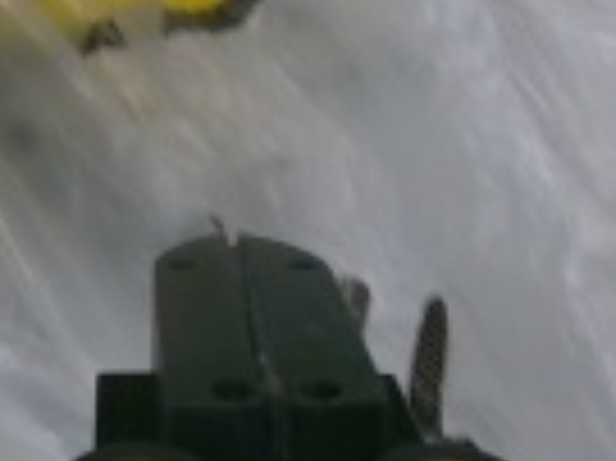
### what depth is the spot at pixel (38, 203) at
Give it in mm.
199 mm

### I need to know which is nearer the camera, the spot at pixel (248, 330) or the spot at pixel (590, 184).
the spot at pixel (248, 330)

### the depth at the spot at pixel (403, 102)? Give it in mm.
227 mm

### what depth is the spot at pixel (189, 408) at
Give it in mm.
80 mm

